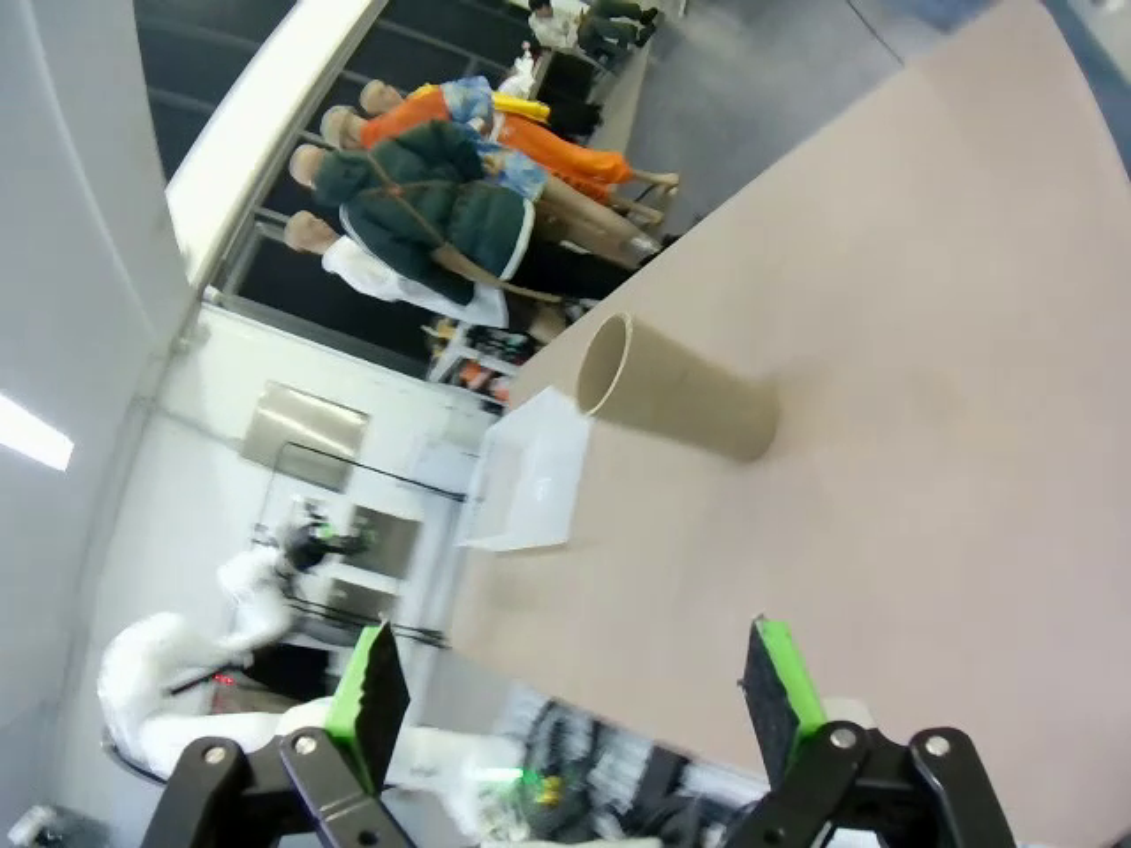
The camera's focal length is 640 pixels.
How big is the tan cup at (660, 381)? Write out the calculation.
Real size ≈ 17.0 cm
Edge pixels: (584, 356), (776, 420)
Size in pixels = √((776 - 584)² + (420 - 356)²) = 202 px
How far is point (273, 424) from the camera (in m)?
4.09
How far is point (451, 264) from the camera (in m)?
2.26
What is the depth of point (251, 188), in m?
4.13
